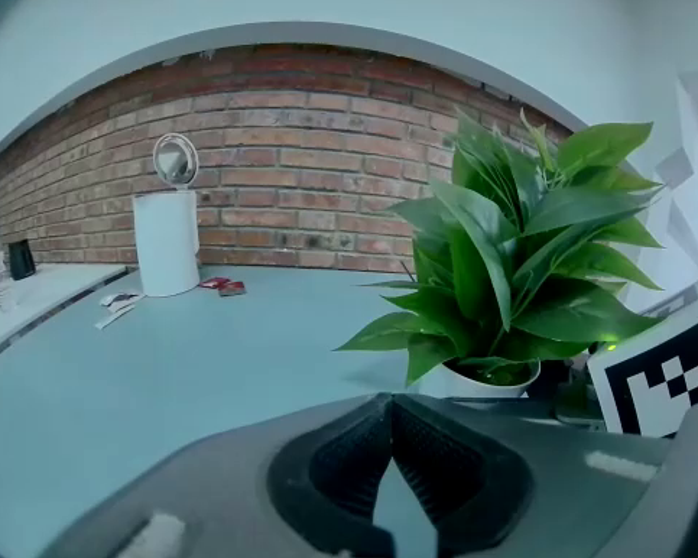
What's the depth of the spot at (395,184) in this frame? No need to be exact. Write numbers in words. Sixty centimetres
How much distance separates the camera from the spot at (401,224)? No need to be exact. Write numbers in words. Sixty-four centimetres
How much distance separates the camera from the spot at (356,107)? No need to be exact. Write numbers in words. Fifty-three centimetres
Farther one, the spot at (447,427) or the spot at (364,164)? The spot at (364,164)
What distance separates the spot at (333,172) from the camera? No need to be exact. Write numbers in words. Fifty-nine centimetres
